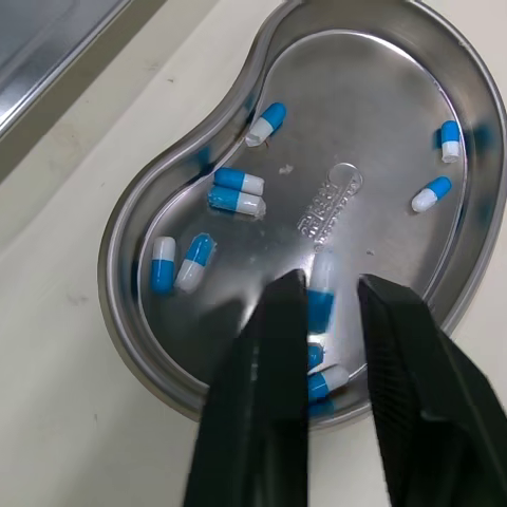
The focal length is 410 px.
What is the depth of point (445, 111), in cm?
18.4
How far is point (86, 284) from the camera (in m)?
0.14
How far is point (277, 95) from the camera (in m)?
0.17
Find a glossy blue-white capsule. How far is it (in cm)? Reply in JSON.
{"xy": [165, 245], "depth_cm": 14.2}
